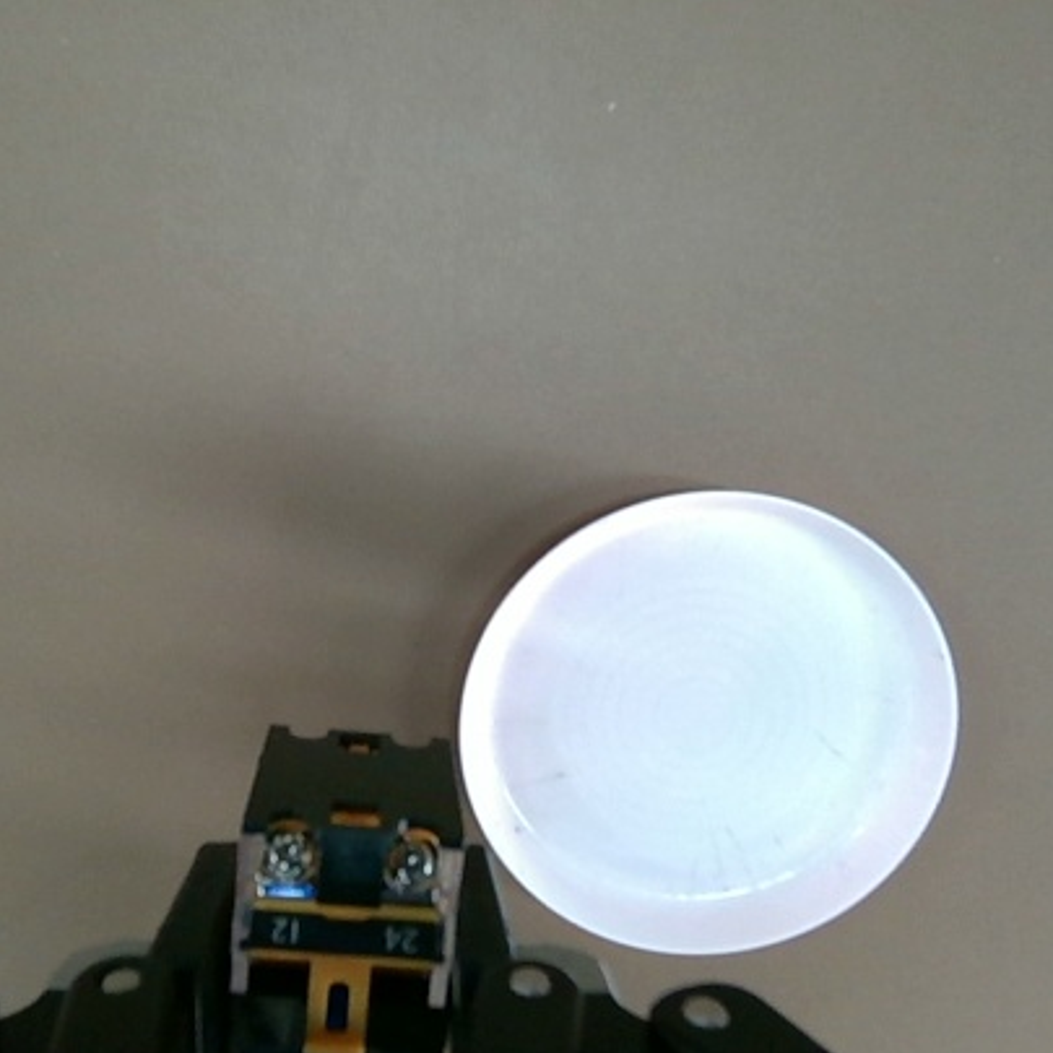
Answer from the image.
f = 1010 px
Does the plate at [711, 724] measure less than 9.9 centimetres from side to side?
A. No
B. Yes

A

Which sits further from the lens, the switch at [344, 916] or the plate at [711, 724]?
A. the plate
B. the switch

A

